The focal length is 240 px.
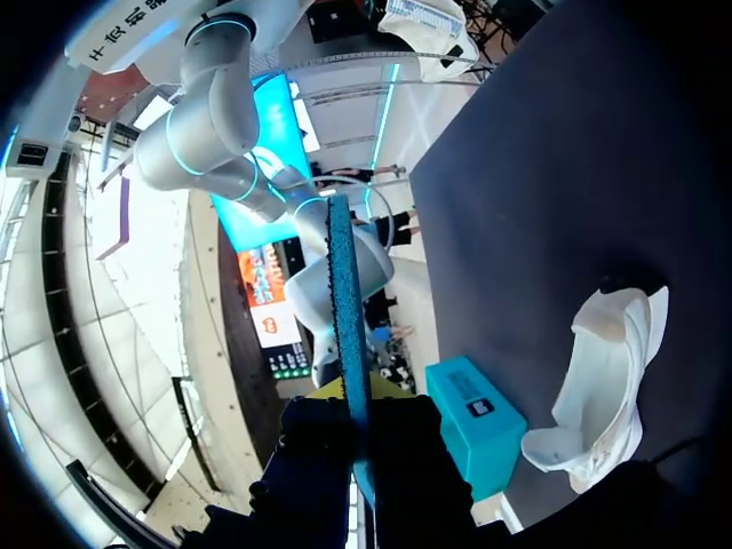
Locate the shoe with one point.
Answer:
[602,376]

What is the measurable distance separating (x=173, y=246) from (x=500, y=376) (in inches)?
250.55

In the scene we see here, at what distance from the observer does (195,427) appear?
364.2 centimetres

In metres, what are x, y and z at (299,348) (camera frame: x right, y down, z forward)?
(-1.869, 1.963, 6.615)

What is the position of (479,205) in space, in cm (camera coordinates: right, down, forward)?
(24.4, -15.7, 45.1)

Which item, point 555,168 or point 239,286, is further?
point 239,286

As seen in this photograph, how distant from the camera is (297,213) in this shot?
0.52 metres

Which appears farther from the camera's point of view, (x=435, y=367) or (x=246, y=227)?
(x=246, y=227)

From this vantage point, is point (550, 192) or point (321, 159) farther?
point (321, 159)

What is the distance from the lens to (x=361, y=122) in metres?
3.63

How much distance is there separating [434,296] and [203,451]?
21.307 ft

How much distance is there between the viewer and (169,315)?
4.03 m

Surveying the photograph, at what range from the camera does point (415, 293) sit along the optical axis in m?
4.66

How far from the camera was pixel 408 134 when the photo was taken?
276.9 centimetres

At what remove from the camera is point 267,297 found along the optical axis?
628.9cm

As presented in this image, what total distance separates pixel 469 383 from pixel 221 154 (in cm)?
70.3

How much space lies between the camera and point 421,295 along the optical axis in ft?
14.10

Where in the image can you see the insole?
(347, 309)

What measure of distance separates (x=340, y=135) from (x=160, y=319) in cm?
522.6
